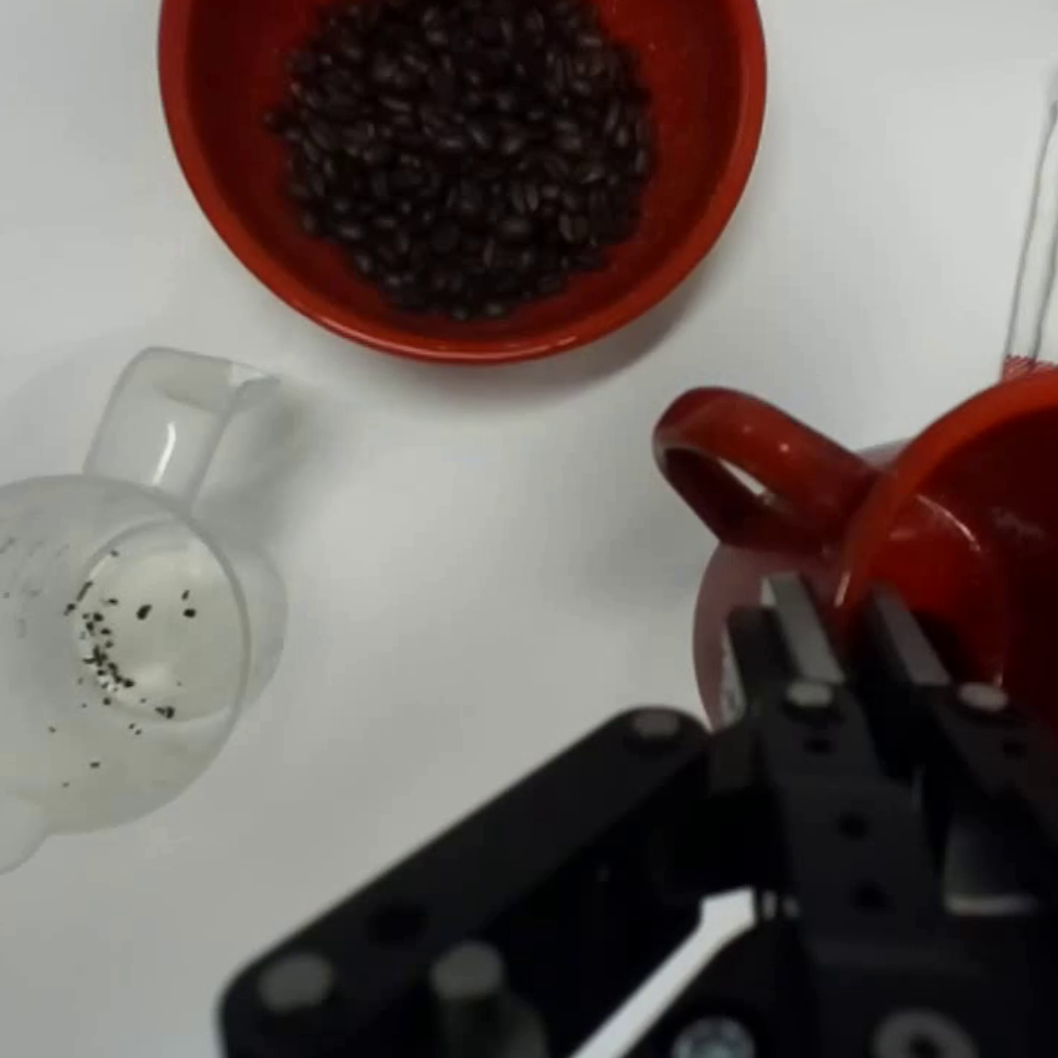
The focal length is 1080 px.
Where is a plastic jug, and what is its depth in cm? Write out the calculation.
Location: (30, 747)
Endpoints: (3, 488), (221, 744)
Span in pixels = √((221 − 3)² + (744 − 488)²) = 336 px
Physical span ≈ 7.8 cm
Distance = focal length × physical span / span in pixels = 1080 × 7.8 / 336 = 25.1 cm
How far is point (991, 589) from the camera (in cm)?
23.5
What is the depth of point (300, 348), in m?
0.336
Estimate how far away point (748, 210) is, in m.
0.350
